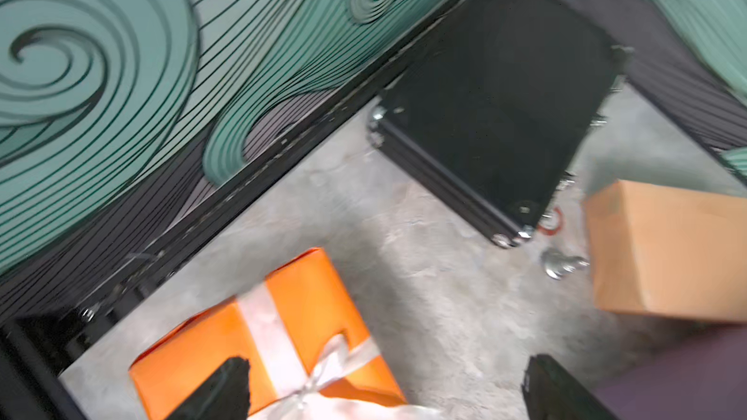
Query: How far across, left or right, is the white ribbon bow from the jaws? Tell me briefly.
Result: For the white ribbon bow: 5.2 cm to the left.
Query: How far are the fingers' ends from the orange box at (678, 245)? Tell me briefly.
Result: 38.3 cm, roughly.
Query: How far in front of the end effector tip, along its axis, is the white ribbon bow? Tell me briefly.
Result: 5.7 cm or so.
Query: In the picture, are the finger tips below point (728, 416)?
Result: No.
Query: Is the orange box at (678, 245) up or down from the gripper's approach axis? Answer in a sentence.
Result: In the tool frame, the vertical direction toward the orange box at (678, 245) is down.
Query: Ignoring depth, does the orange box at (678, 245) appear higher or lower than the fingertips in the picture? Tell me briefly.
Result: The orange box at (678, 245) is higher in the picture.
